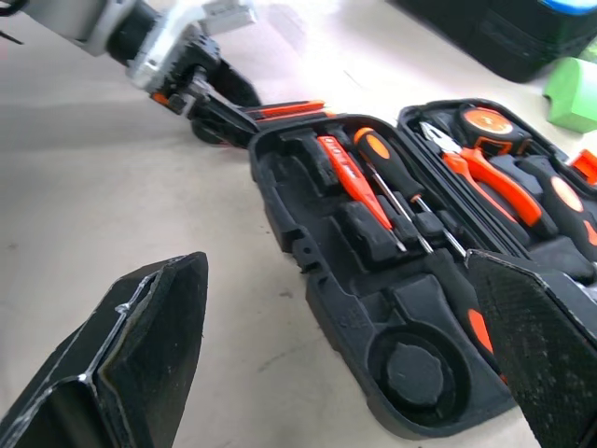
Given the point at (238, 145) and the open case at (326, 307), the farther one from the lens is the point at (238, 145).
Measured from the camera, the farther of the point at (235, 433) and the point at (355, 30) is the point at (355, 30).
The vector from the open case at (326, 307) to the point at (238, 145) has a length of 16.8 cm.
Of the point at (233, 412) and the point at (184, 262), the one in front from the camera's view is the point at (184, 262).
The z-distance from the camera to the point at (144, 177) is 28.8 cm.
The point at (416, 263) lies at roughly 25.8 cm from the camera.
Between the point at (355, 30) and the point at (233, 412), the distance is 49.0 cm.
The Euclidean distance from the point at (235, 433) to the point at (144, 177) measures 19.6 cm.
